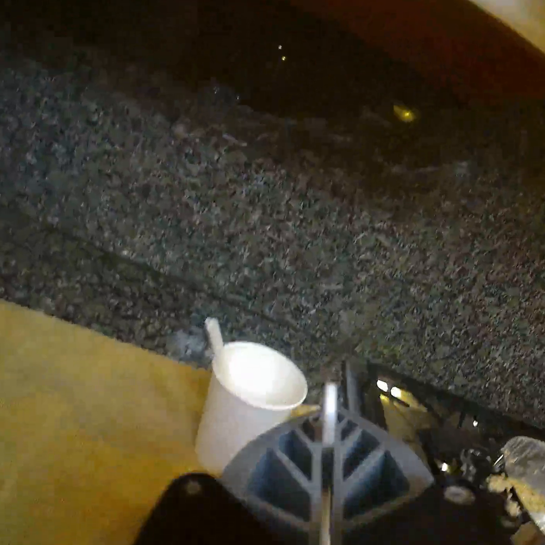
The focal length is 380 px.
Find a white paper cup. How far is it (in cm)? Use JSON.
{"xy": [248, 410], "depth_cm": 29.4}
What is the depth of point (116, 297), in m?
0.515
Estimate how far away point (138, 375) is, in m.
0.402
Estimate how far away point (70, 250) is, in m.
0.556
